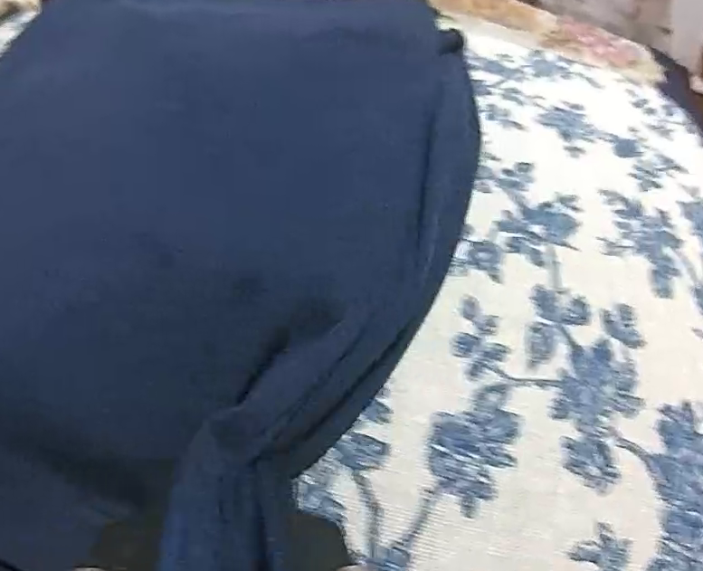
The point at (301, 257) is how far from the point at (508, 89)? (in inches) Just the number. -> 7.5
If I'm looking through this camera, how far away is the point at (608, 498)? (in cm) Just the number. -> 13.1
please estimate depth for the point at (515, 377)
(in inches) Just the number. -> 6.1
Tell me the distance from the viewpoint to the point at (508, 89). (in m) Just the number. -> 0.286
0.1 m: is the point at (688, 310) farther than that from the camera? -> yes
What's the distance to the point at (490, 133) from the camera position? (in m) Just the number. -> 0.250
